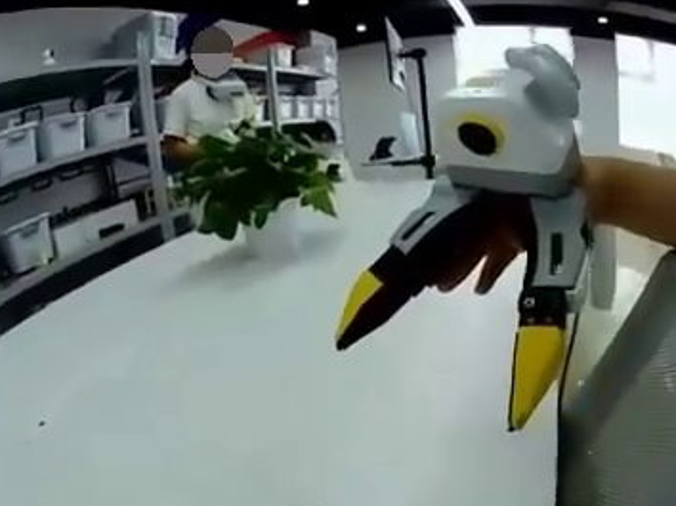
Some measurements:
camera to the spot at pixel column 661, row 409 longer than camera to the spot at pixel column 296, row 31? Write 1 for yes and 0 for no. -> 0
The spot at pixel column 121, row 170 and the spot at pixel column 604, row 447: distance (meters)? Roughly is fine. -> roughly 3.1 m
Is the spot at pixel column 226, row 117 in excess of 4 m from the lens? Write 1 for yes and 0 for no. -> 0
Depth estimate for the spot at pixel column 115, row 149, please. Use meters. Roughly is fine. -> 2.1 m from the camera.
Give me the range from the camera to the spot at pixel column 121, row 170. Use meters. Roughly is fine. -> I'd say 2.7 m.
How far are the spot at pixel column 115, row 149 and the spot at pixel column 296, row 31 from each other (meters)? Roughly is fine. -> My estimate is 3.2 m.
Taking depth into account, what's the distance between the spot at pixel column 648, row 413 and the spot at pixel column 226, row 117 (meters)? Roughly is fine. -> I'd say 1.8 m.
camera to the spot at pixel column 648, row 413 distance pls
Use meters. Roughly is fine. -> It's roughly 0.2 m from the lens.
